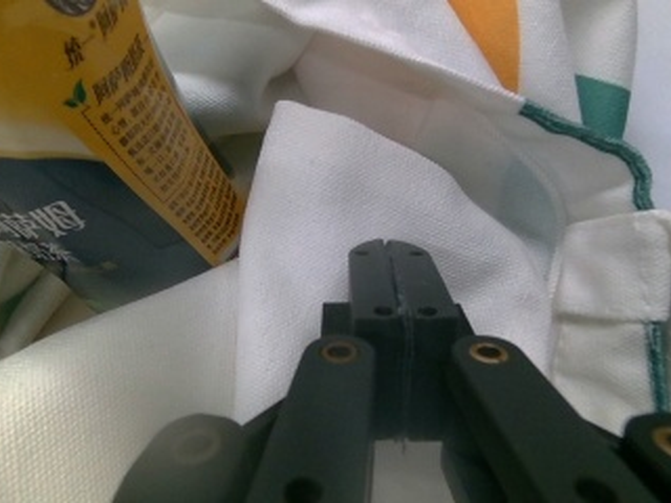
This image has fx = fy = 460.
Prompt: Is the surface at (615, 63) nearer to the camera than the surface at (156, 191), or the other way round?
A. the surface at (156, 191)
B. the surface at (615, 63)
Response: A

Prompt: Depth estimate for the surface at (191, 160), please.
A. 6.6 cm
B. 10.2 cm
Response: B

Prompt: What depth would a depth sensor at the camera report for the surface at (653, 38)?
A. 19.2 cm
B. 37.4 cm
Response: A

